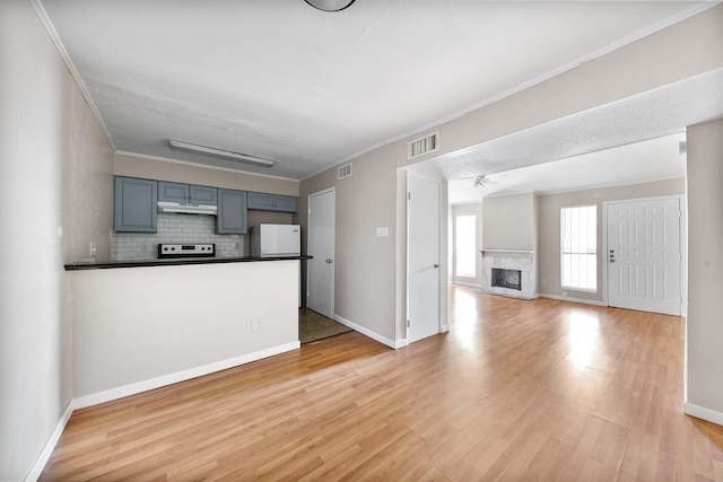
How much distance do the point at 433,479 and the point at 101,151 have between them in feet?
13.9

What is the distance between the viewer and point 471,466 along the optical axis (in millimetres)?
1538

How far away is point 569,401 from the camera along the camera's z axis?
7.12 feet

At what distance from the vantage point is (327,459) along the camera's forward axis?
1.58 metres

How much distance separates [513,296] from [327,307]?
4.54 metres

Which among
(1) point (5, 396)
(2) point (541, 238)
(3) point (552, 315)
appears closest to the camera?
(1) point (5, 396)

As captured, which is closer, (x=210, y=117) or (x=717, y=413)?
(x=717, y=413)

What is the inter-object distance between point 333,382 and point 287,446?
0.80m

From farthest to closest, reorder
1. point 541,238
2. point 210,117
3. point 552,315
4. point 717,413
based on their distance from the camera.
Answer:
point 541,238 → point 552,315 → point 210,117 → point 717,413

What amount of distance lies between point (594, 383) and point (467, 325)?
1811 mm

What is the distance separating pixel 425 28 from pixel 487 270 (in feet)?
20.9

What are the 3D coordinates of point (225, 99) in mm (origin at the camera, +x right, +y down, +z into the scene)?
(-1242, -1288, 2432)

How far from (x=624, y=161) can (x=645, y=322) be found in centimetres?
260

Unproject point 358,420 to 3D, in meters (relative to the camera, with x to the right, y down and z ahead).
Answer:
(-0.02, 1.30, 1.94)

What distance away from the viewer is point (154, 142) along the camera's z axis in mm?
3457

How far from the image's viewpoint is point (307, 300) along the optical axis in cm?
517

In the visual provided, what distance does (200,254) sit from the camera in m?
4.38

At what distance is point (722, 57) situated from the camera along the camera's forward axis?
1415 millimetres

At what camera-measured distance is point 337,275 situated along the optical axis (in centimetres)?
437

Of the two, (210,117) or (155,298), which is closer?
(155,298)

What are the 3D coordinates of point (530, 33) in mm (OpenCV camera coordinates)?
(1029, -1266, 1624)

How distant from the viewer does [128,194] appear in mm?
3723

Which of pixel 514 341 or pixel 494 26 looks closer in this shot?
pixel 494 26
